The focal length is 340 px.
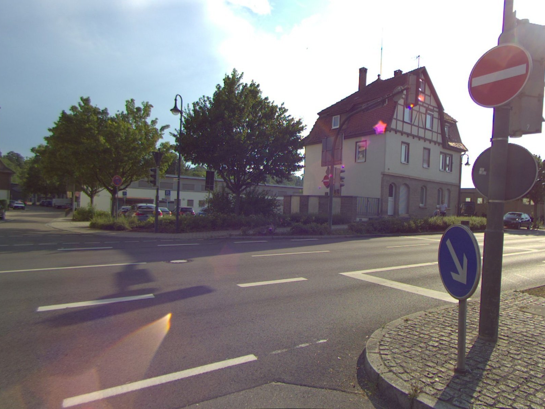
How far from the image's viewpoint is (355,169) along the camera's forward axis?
25.6 m

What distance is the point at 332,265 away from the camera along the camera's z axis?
820 centimetres

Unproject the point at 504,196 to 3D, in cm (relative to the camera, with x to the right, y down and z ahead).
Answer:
(246, -8, 341)

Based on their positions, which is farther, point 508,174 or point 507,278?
point 507,278

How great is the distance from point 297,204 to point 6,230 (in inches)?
697

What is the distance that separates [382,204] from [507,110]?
2097 centimetres

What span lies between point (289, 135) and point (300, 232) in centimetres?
654

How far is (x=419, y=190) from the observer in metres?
26.9

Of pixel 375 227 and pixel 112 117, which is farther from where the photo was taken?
pixel 112 117

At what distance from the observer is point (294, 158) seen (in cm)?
2123

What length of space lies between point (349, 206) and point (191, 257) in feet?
47.2

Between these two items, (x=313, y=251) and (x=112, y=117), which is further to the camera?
(x=112, y=117)

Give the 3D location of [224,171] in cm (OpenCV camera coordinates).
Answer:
(-331, -217, 2352)

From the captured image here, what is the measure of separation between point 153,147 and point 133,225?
17.0 feet

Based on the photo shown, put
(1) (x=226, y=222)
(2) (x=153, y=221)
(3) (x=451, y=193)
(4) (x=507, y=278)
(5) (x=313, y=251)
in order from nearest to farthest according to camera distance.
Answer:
(4) (x=507, y=278), (5) (x=313, y=251), (2) (x=153, y=221), (1) (x=226, y=222), (3) (x=451, y=193)

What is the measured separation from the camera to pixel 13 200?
70457 mm

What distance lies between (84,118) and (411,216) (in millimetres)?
20398

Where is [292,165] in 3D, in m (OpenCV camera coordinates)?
(1.26, -2.33, 21.07)

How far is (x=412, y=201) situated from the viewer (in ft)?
84.6

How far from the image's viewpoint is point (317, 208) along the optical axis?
80.2ft

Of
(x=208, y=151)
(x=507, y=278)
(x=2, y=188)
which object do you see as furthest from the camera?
(x=2, y=188)

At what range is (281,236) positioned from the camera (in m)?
15.6

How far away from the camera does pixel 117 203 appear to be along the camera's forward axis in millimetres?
37156
